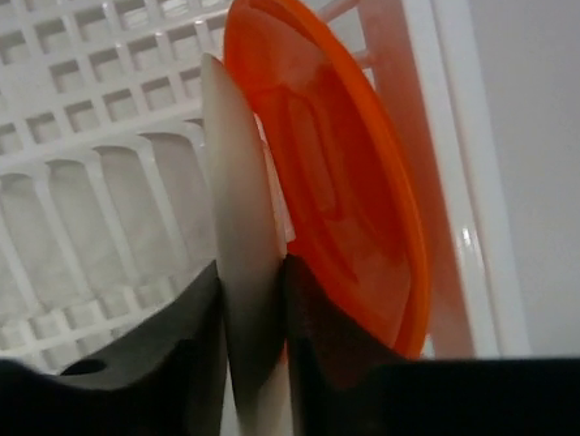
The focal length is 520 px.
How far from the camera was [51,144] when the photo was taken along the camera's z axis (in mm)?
253

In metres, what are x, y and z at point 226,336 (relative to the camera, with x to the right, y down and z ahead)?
(-0.015, 0.028, 0.123)

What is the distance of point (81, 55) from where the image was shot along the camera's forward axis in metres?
0.24

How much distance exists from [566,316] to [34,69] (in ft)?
1.09

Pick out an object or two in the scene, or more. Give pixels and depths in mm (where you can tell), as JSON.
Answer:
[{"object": "orange-red plate", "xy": [339, 184]}, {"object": "tan plate", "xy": [241, 197], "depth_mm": 122}]

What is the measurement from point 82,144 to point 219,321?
0.17m

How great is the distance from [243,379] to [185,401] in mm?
48

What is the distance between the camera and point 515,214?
0.989 ft

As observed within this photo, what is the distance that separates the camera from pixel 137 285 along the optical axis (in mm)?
275

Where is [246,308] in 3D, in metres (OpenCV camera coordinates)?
(-0.010, 0.022, 0.124)

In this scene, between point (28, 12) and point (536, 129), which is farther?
point (536, 129)

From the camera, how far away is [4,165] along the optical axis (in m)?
0.26

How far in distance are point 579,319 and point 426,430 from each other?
13.50 inches

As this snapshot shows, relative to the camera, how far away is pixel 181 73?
250 mm

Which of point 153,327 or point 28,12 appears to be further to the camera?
point 28,12

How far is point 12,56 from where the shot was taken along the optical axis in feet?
0.80

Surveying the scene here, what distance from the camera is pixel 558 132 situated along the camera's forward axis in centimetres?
29.3

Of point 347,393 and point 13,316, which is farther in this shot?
point 13,316
